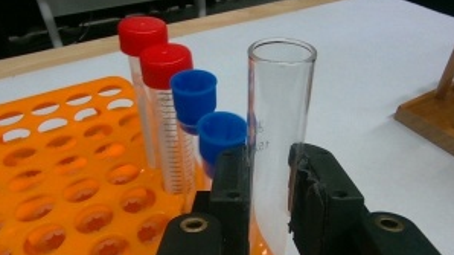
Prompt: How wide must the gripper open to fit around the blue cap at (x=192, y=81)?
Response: 1.4cm

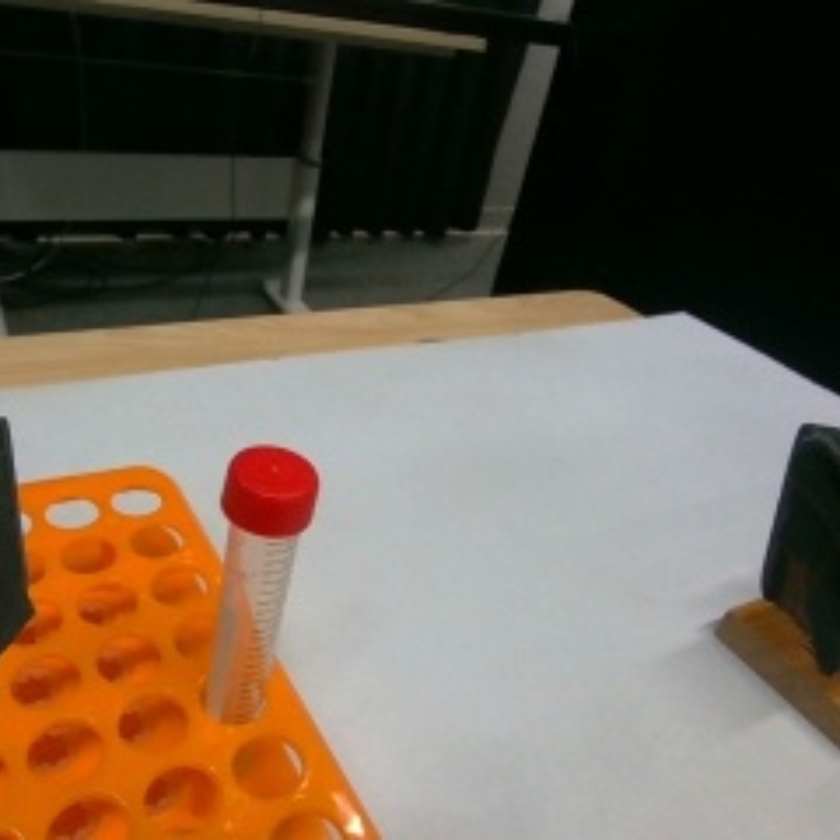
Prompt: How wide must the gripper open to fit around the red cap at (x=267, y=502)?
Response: 1.9cm

